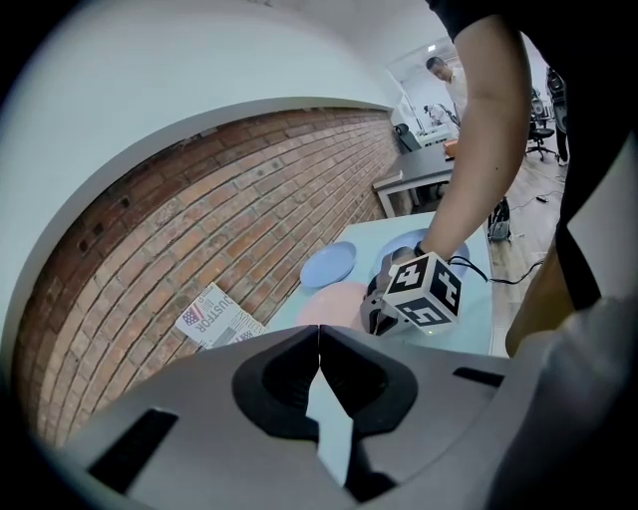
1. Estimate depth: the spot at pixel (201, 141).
Looking through the camera, the spot at pixel (201, 141) is about 39.8 cm away.
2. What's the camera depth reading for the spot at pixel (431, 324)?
The spot at pixel (431, 324) is at a depth of 14.9 cm.
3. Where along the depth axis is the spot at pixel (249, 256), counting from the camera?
The depth of the spot at pixel (249, 256) is 52.6 cm.
